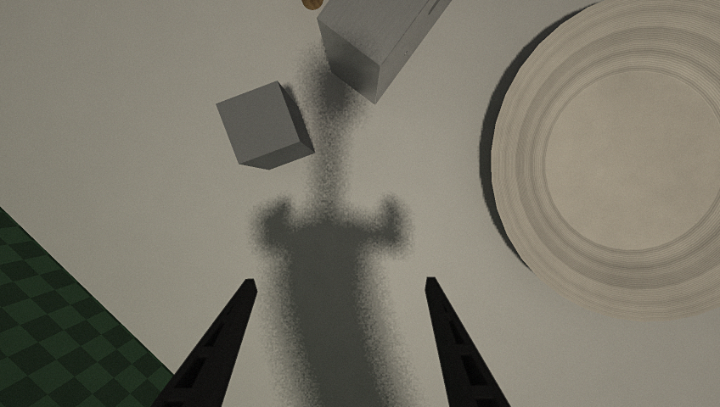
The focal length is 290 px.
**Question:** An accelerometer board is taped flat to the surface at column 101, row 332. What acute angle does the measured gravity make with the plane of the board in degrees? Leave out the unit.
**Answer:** 0

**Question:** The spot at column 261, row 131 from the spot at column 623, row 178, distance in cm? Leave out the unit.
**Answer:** 30.4

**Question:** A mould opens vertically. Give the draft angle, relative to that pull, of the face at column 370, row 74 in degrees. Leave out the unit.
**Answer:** 0

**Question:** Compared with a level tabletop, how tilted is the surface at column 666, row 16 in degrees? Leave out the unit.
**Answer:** 22

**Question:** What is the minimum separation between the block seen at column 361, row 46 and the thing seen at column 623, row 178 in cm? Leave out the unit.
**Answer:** 7.8

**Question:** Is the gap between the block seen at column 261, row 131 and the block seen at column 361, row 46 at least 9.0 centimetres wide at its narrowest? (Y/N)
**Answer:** N

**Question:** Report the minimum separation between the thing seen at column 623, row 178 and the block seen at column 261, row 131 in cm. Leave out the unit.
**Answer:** 14.6

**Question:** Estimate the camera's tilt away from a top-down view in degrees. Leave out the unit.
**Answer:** 3

